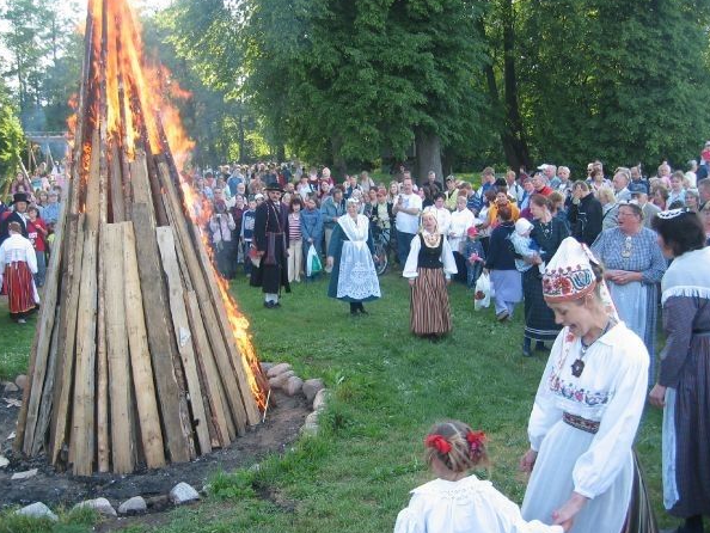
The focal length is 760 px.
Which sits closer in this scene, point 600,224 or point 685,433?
point 685,433

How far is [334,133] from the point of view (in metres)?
24.1

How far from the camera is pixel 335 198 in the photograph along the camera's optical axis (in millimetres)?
17287

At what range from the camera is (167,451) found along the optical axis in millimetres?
6847

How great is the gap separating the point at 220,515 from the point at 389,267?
12210 millimetres

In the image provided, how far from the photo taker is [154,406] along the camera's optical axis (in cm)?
675

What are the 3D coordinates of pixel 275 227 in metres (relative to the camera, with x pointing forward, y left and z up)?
(13.97, 1.47, 0.72)

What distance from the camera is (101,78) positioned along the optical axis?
711 centimetres

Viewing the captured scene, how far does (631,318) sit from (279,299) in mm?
7459

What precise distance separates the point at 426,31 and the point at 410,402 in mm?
17946

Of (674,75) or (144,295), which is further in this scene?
(674,75)

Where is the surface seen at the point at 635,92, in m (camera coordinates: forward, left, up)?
(26.29, -9.70, 6.02)

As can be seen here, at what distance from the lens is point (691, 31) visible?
26.5 metres

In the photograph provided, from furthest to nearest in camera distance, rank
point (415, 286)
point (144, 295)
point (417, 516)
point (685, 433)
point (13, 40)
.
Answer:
point (13, 40) → point (415, 286) → point (144, 295) → point (685, 433) → point (417, 516)

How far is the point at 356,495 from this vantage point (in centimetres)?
583

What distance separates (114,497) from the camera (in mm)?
6173

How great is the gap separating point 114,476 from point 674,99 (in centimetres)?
2434

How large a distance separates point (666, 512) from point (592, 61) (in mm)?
23957

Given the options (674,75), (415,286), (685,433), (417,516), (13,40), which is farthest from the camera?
(13,40)

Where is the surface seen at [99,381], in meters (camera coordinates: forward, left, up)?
(6.64, 2.24, -1.01)

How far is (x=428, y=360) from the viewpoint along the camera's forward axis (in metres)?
9.68

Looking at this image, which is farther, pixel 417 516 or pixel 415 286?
pixel 415 286

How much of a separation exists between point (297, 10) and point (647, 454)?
17.8 metres
